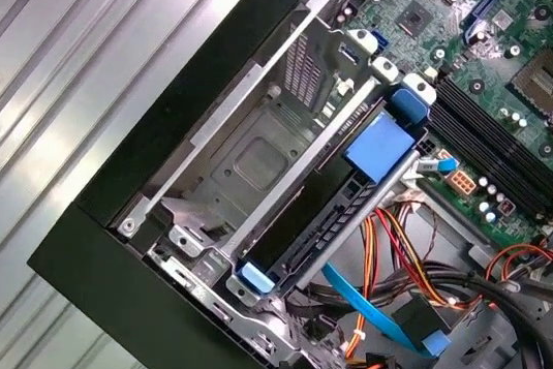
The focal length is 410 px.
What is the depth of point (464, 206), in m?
0.32
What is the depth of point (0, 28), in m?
0.34
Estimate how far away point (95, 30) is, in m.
0.34
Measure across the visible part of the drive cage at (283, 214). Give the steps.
True size ≈ 13.9 cm
Endpoints: (203, 309), (401, 76)
Apparent size = √((401 − 203)² + (309 − 76)²) = 306 px
